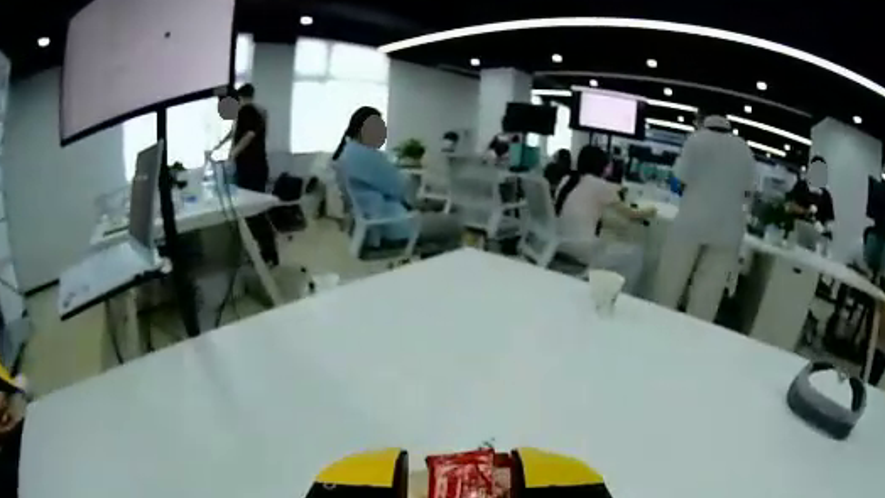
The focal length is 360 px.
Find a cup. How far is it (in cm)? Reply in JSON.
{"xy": [603, 289], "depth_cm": 68.5}
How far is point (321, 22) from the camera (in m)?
3.62
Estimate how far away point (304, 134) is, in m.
4.26
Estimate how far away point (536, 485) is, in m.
0.08
